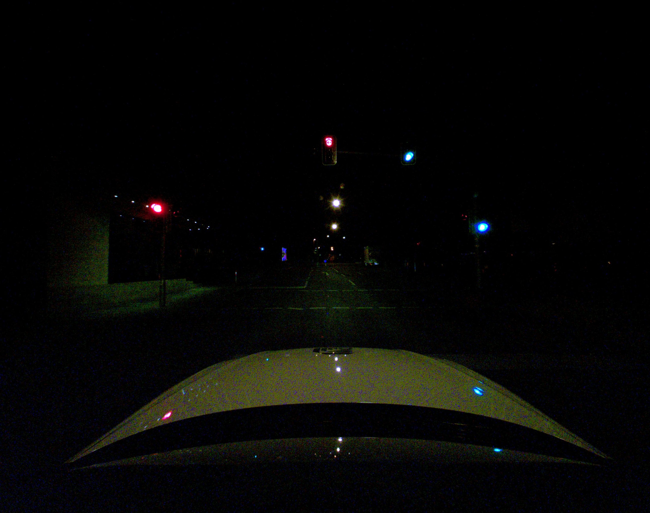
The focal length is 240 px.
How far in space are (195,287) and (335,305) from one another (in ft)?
25.8

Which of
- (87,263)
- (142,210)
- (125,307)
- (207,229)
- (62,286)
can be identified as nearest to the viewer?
(62,286)

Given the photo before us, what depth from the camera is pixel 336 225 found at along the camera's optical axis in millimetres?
49040

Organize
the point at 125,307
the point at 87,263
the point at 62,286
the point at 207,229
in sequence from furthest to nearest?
the point at 207,229 > the point at 125,307 > the point at 87,263 > the point at 62,286

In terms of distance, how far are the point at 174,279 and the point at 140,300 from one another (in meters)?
2.01

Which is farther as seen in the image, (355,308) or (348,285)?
(348,285)

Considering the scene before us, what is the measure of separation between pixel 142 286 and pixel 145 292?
0.30 m

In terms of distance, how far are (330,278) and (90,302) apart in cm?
1286

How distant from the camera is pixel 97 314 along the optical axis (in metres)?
6.51

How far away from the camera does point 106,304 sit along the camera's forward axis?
727 cm

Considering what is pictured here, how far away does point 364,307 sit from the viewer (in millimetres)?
7226

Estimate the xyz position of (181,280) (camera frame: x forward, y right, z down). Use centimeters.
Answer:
(1081, -657, 111)

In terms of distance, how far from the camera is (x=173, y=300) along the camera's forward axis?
849 centimetres

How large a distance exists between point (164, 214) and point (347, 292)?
24.0 feet

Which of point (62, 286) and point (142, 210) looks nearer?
point (62, 286)

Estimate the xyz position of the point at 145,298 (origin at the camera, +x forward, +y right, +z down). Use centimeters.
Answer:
(876, -663, 153)

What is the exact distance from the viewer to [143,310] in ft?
22.7

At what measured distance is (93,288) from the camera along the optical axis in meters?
6.88

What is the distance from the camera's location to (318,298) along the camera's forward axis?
9.15 metres

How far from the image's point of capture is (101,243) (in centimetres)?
712

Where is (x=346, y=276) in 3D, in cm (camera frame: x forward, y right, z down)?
(1949, 138, 168)

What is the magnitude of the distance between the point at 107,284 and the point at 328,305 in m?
6.69

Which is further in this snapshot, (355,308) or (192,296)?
(192,296)
